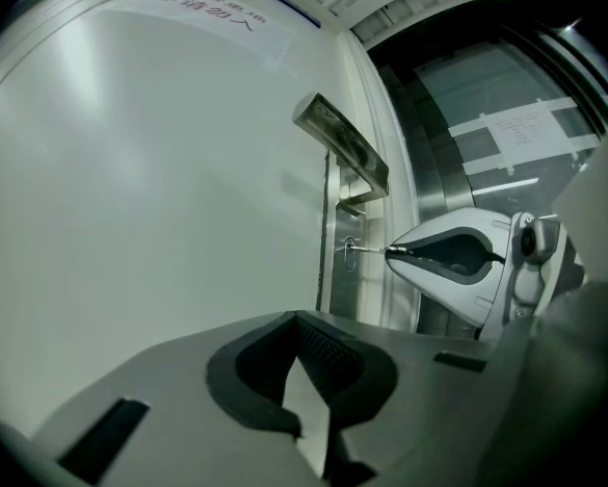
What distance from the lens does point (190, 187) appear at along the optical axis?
90 mm

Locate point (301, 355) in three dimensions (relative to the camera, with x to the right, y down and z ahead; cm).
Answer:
(-0.1, 6.6, 8.3)

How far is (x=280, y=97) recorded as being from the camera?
14.3cm

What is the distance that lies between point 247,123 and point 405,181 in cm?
27.8

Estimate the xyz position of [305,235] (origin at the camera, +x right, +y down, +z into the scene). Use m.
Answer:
(0.001, -0.008, 0.153)

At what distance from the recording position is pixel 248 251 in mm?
117

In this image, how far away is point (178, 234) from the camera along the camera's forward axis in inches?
3.35

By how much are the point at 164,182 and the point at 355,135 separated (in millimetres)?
141

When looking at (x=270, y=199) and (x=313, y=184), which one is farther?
(x=313, y=184)

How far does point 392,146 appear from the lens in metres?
0.255

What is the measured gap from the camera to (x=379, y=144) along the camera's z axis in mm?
235

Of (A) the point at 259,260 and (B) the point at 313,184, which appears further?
(B) the point at 313,184

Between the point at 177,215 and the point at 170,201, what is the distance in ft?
0.036

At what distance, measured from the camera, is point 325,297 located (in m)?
0.155

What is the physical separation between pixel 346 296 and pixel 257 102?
0.231 meters

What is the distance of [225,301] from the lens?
10.2cm

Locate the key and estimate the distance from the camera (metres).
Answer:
[369,250], 0.202 metres

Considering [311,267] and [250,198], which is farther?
[311,267]

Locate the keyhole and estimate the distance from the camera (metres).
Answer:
(348, 249), 0.175 metres
